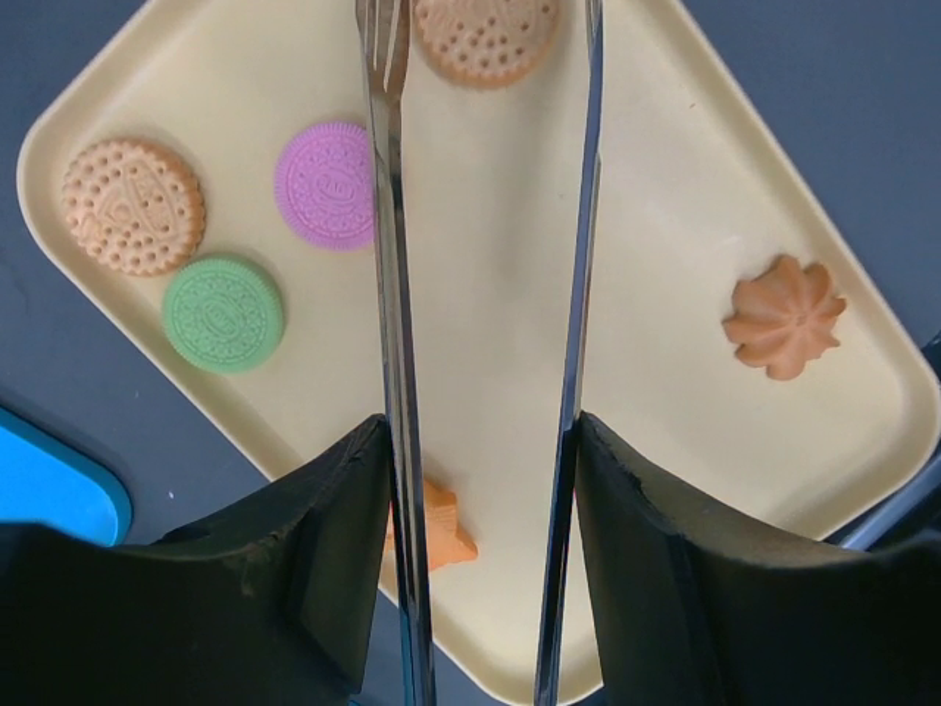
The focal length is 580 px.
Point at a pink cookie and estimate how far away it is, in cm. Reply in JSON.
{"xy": [325, 169], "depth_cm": 20.3}
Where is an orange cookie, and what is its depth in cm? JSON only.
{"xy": [133, 199], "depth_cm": 20.2}
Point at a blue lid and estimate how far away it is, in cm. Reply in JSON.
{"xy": [53, 486], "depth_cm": 23.6}
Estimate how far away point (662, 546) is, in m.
0.074
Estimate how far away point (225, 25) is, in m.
0.196
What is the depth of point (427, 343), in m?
0.222
